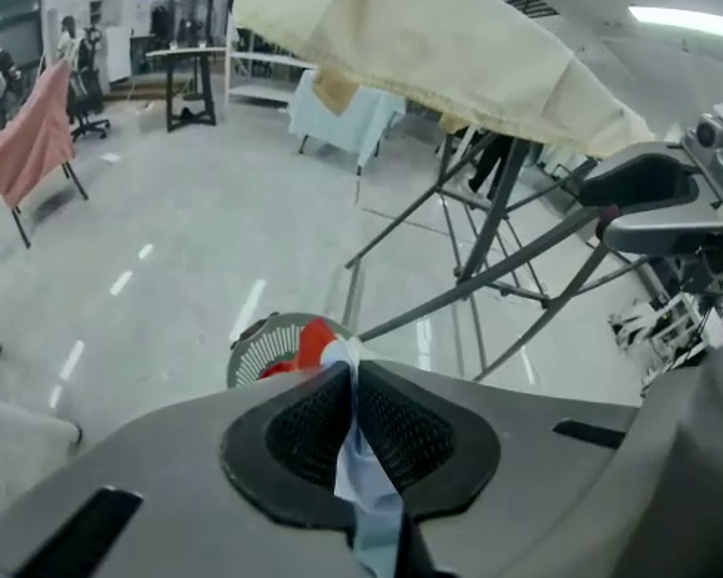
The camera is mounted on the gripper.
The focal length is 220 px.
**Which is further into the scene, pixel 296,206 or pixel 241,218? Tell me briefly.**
Pixel 296,206, by depth.

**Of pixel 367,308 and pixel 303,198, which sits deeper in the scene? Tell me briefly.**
Pixel 303,198 is deeper.

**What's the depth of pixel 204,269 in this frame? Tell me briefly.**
Depth: 855 mm.

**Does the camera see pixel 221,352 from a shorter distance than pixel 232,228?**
Yes

